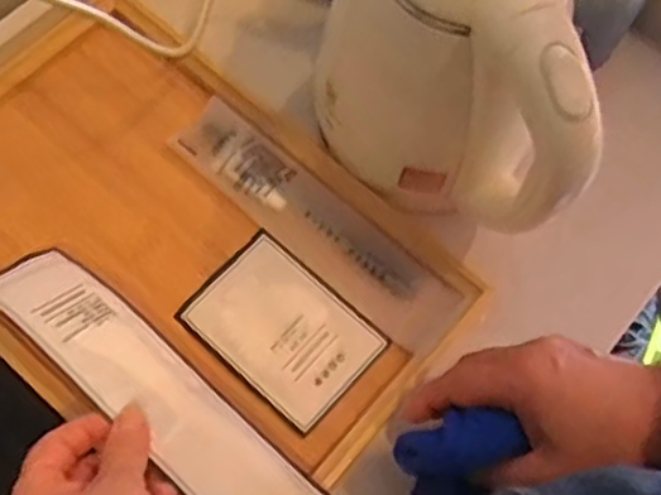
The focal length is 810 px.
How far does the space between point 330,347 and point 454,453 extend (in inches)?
4.47

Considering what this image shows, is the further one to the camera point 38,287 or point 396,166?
point 396,166

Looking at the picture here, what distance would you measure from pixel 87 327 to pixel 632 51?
428 millimetres

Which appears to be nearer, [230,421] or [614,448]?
[614,448]

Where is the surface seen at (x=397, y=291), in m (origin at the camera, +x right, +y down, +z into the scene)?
(0.041, 0.027, 0.496)

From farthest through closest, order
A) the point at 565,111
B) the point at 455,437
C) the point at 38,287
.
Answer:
the point at 38,287, the point at 455,437, the point at 565,111

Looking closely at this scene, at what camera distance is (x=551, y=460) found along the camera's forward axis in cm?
38.2

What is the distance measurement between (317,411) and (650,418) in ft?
0.608

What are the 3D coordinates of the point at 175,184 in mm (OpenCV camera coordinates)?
(-100, -40, 521)

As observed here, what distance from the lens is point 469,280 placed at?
0.486 meters

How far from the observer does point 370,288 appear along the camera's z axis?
49.5 centimetres

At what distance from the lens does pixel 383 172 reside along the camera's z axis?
517mm

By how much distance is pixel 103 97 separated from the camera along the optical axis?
0.538 meters

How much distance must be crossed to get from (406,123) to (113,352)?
22.5 cm

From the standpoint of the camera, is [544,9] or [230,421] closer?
[544,9]

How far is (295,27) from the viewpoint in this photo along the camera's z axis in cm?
56.5

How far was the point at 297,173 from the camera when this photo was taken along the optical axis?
514 millimetres

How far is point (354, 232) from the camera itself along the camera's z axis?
507 mm

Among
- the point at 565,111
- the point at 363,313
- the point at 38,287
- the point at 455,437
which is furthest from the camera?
the point at 363,313

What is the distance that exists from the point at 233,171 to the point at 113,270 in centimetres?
9.7

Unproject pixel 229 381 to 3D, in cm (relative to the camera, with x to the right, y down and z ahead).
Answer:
(-5.9, 7.9, 47.6)

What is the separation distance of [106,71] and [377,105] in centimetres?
18.5

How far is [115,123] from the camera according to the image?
0.533 m
